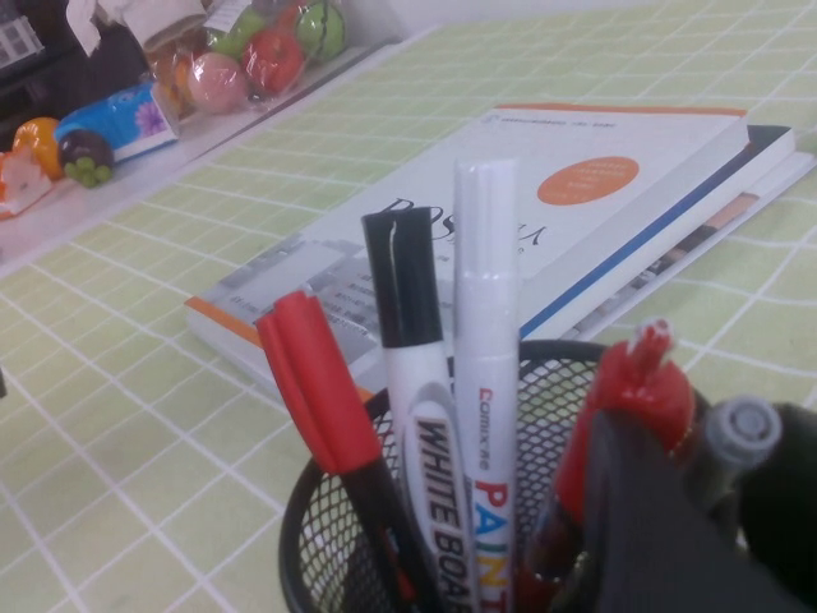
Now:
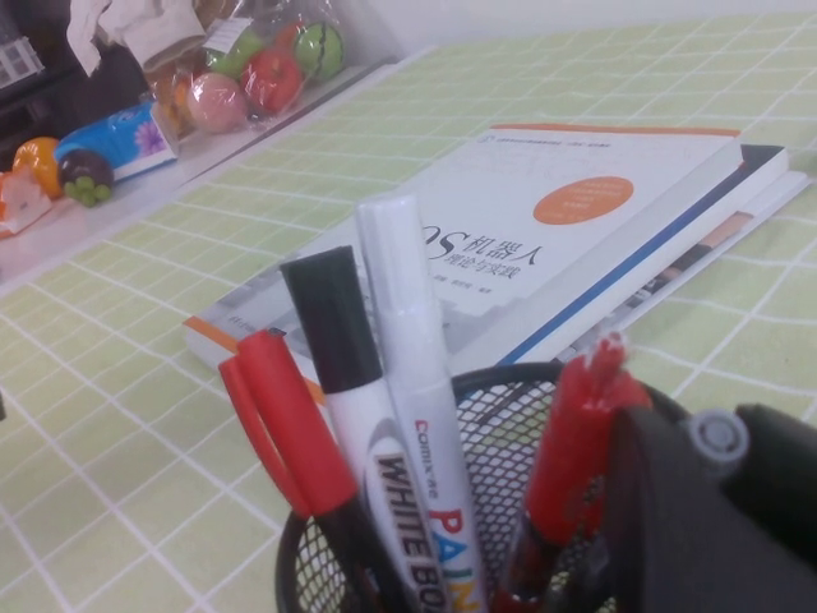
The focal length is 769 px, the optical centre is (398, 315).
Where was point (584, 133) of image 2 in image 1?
[588, 113]
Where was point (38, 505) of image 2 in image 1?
[40, 484]
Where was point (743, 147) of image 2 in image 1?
[749, 127]
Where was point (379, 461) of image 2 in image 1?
moved
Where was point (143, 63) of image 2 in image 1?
[143, 42]
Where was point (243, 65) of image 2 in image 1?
[244, 45]
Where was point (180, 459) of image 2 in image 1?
[182, 439]
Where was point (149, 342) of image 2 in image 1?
[151, 323]
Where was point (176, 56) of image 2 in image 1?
[177, 36]
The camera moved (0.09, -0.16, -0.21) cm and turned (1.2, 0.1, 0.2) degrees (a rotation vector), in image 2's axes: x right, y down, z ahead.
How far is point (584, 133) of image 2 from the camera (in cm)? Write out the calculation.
Same point in image 1: (588, 113)
Lens distortion: small
Corrected for the turn = (588, 113) rotated by (-1.2, -0.1, -0.2) degrees = (585, 130)
Parallax in y = 130 − 133 = -3 px, too small to triangulate
Depth ≈ 48.2 cm
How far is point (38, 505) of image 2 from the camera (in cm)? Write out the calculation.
Same point in image 1: (40, 484)
Lens distortion: small
Corrected for the turn = (40, 484) rotated by (-1.2, -0.1, -0.2) degrees = (37, 502)
Parallax in y = 502 − 505 = -3 px, too small to triangulate
Depth ≈ 39.9 cm
